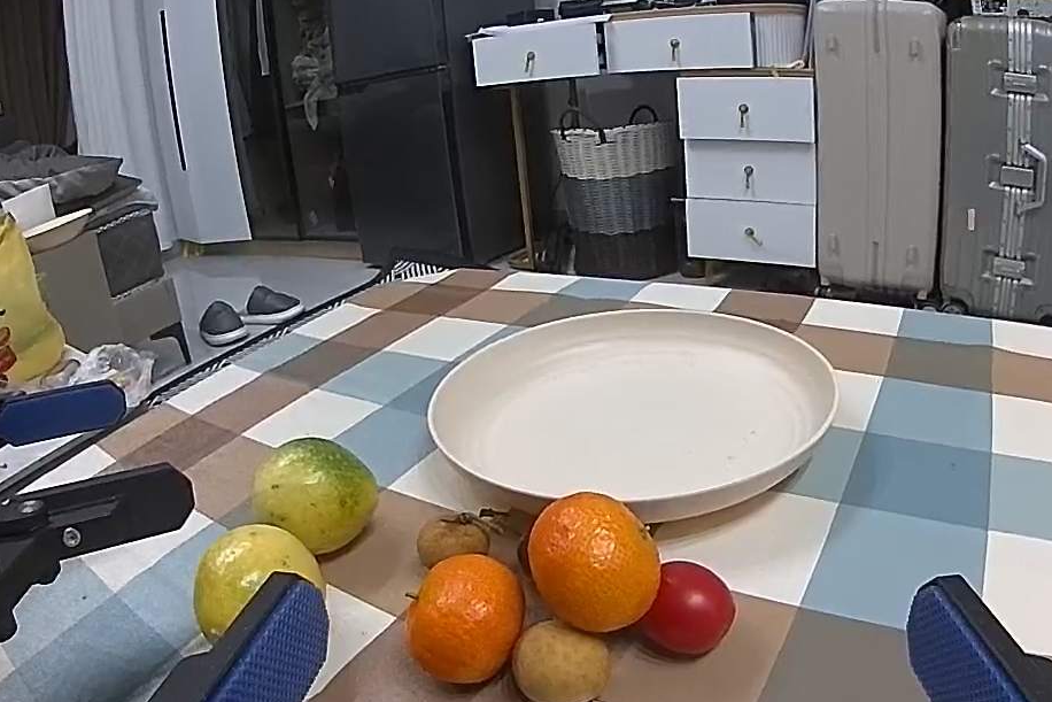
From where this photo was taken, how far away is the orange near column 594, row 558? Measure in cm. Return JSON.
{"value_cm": 22.7}
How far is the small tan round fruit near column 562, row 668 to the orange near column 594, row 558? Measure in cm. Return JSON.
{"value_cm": 4.0}
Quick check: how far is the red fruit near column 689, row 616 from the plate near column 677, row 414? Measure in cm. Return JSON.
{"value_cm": 19.3}
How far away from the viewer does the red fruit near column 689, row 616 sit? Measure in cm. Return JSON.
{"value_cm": 24.5}
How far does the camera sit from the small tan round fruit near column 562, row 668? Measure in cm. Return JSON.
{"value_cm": 22.5}
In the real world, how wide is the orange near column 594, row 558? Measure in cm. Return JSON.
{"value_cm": 4.2}
